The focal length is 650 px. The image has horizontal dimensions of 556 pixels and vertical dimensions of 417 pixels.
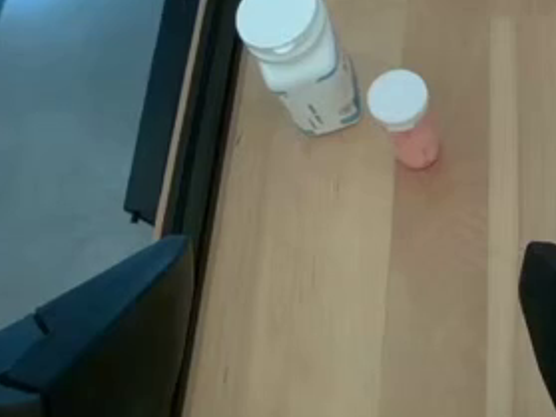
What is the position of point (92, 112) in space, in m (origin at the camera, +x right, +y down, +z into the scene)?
(-0.439, -0.229, 1.536)

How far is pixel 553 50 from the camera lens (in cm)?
32.2

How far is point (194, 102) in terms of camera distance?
372 millimetres

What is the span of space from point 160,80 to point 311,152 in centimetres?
57.9

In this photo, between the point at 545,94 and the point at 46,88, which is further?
the point at 46,88

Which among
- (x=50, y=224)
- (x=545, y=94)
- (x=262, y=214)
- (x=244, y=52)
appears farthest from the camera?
(x=50, y=224)

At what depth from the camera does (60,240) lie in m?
1.445

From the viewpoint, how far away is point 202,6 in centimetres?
39.4

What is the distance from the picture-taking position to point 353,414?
0.993 ft

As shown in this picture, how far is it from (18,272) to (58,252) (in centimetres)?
10.8

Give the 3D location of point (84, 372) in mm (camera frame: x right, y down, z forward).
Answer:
(-20, 17, 69)

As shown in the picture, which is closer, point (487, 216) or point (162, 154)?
point (487, 216)

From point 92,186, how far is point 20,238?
0.207 m

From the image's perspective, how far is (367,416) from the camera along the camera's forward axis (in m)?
0.300

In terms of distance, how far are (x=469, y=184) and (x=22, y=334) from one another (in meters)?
0.274

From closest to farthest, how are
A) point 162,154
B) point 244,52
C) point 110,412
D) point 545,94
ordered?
point 110,412 < point 545,94 < point 244,52 < point 162,154

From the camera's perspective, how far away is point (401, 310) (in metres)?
0.309

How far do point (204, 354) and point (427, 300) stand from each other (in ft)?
0.383

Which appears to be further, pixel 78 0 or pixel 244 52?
pixel 78 0

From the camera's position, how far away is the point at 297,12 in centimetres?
28.3

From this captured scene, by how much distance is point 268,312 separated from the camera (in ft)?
1.093

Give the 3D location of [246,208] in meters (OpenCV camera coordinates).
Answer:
(-0.017, -0.001, 0.356)

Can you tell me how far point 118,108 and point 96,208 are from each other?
245mm
